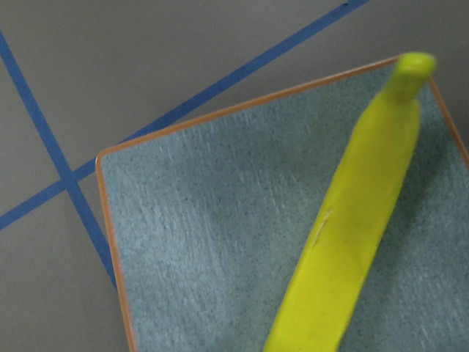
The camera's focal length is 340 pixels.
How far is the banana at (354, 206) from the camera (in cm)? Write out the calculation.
Real size ≈ 3.6 cm
Edges: (326, 195), (389, 220)
Size in the image = √((389 − 326)² + (220 − 195)²) = 68 px
Depth = focal length × real size / size in the image = 340 × 3.6 / 68 = 18.0 cm
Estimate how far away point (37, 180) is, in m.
0.258
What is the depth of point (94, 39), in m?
0.278
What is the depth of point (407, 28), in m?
0.255
